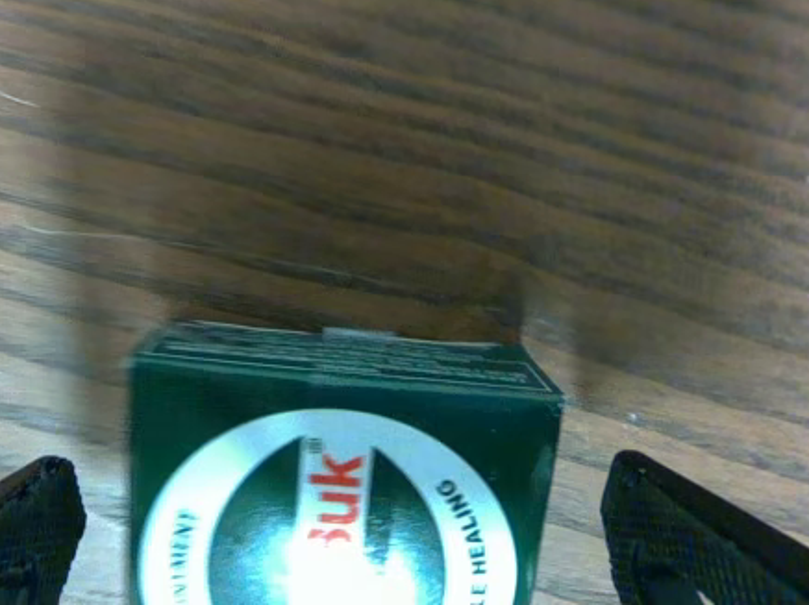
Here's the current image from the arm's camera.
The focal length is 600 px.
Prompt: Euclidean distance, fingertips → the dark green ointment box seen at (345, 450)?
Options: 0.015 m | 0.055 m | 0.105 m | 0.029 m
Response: 0.015 m

